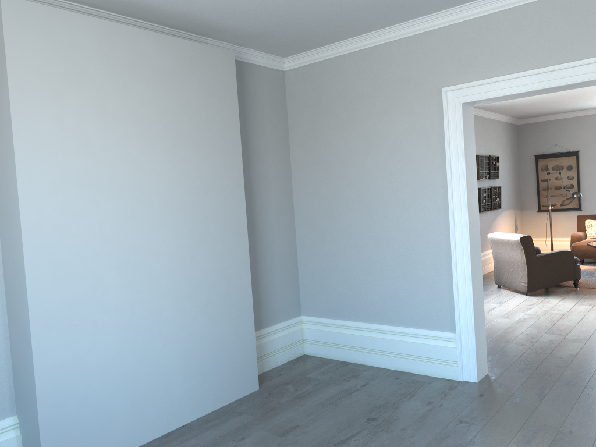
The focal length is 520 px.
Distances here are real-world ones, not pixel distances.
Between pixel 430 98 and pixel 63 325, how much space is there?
2.95m

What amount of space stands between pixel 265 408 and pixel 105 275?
1470mm

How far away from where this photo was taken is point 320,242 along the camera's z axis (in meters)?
4.68

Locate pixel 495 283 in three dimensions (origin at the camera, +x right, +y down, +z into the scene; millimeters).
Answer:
(2826, 910, 7382)

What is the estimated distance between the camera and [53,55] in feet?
9.31

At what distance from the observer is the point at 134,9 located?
330 centimetres

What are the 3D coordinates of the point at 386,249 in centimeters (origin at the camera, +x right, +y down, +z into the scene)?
(73, 24, 426)

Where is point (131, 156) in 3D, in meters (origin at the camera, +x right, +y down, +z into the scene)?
(-1.03, -0.39, 3.20)

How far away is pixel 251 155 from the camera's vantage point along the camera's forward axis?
4.43 meters

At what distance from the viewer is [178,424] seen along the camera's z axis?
341 centimetres

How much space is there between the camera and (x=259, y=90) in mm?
4523

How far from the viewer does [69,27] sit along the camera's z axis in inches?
115

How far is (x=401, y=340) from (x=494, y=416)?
1.05m

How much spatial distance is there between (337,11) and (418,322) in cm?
243

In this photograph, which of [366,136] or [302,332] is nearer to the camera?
[366,136]

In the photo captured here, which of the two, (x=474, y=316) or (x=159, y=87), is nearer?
(x=159, y=87)

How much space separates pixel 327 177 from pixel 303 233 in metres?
0.59

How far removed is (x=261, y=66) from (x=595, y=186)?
776 centimetres

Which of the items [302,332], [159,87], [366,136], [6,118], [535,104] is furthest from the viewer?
[535,104]

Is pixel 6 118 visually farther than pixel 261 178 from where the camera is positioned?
No

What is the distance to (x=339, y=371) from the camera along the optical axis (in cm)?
429

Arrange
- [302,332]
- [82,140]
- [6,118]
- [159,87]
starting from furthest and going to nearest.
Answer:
[302,332], [159,87], [82,140], [6,118]

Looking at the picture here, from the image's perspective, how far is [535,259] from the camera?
21.8ft
